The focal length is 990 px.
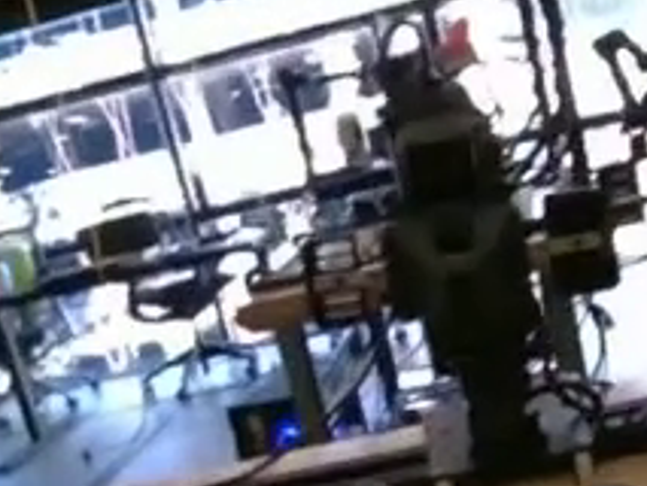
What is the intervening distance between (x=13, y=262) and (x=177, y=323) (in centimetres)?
83.1

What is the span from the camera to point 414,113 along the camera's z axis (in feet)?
2.116

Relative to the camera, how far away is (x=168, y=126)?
15.069ft

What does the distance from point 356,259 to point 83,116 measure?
4.232 m

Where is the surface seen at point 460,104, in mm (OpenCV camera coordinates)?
(88, -87, 639)

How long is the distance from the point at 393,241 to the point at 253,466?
1.339 ft

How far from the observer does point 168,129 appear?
4595 mm

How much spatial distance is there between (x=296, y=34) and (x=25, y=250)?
1.548m

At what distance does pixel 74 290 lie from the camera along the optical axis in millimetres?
4469

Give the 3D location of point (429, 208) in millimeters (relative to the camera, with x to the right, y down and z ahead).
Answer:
(65, -20, 599)

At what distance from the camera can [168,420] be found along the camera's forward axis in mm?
4253

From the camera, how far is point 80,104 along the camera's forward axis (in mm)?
4654

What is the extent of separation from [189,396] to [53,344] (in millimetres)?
693

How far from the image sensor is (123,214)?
439.0 centimetres

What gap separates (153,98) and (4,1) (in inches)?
31.55

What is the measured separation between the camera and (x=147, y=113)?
460.5cm

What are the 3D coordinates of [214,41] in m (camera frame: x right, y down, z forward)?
(-0.472, -0.880, 4.548)

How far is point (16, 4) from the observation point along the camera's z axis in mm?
4690
